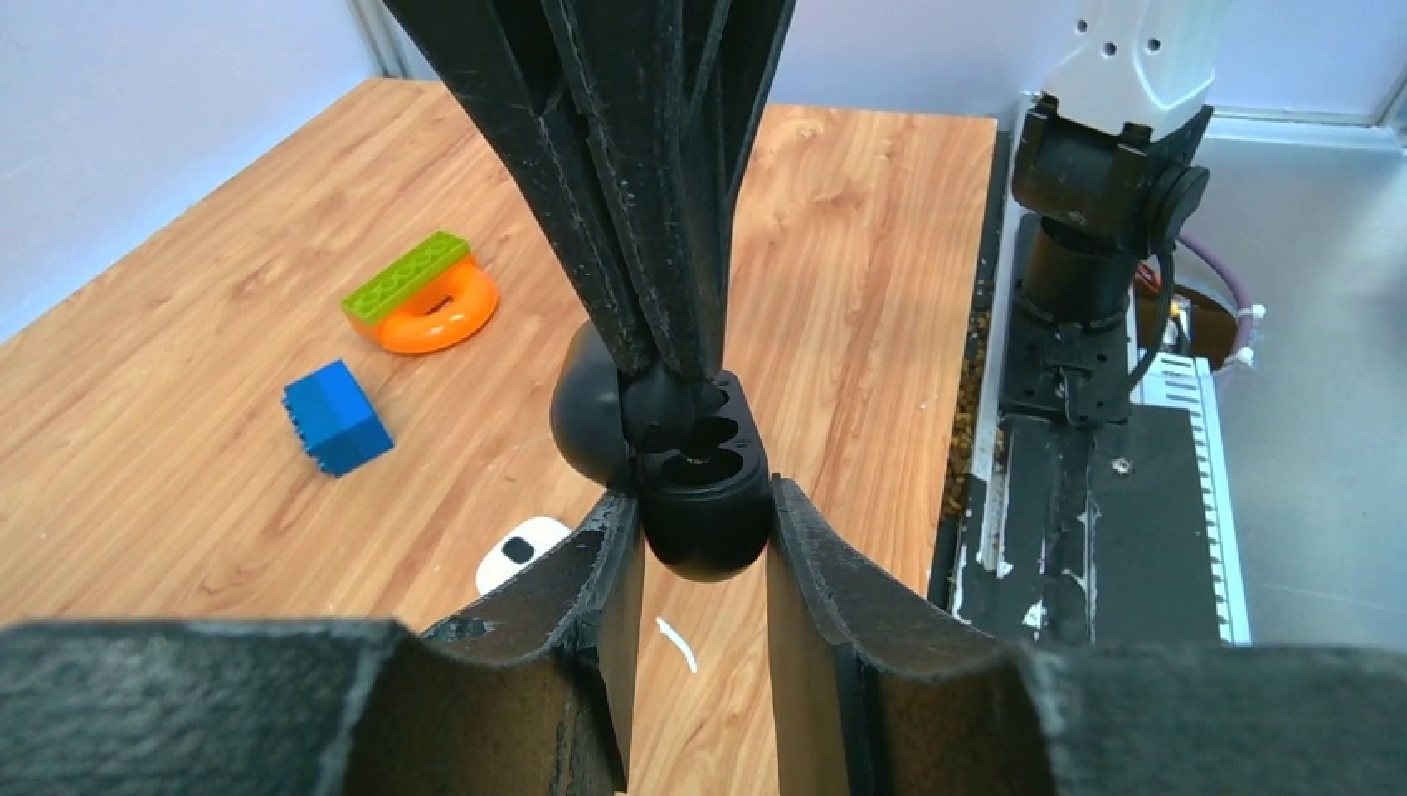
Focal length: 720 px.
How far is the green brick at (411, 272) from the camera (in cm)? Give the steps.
Physical span ≈ 9.5 cm
Endpoints: (353, 316), (458, 237)
Apparent span = √((458 - 353)² + (316 - 237)²) = 131 px
Distance from the camera = focal length × physical span / apparent span = 720 × 9.5 / 131 = 52.2 cm
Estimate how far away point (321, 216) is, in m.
0.639
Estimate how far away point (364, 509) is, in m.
0.416
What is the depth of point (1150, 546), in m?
0.355
